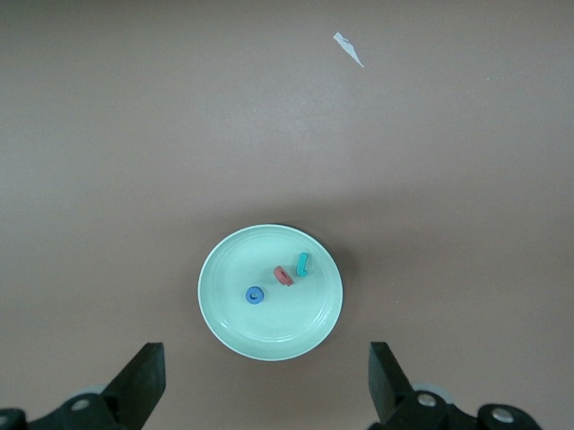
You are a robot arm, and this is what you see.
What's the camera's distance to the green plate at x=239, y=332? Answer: 50.1 centimeters
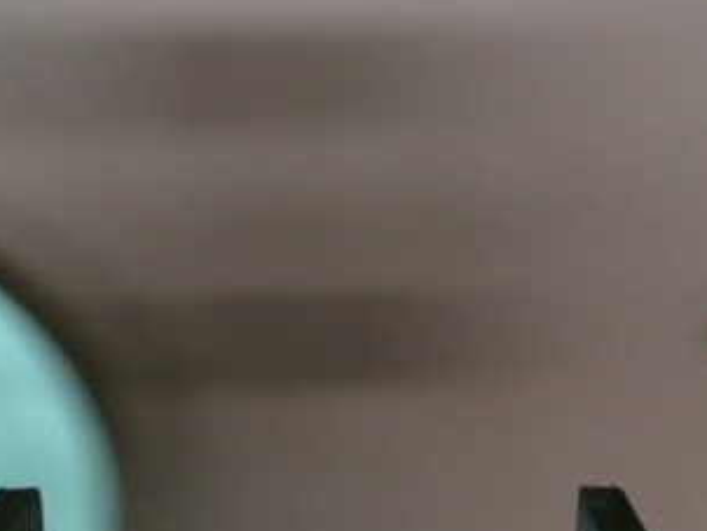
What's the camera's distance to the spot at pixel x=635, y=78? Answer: 28.0 centimeters
